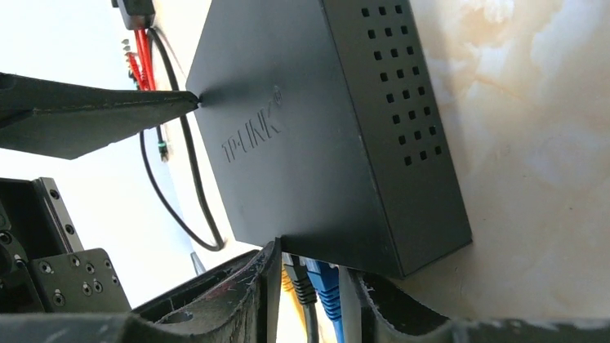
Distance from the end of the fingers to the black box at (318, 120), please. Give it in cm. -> 7.1
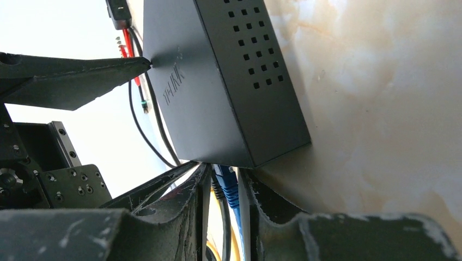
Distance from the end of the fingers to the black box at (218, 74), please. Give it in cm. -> 8.3
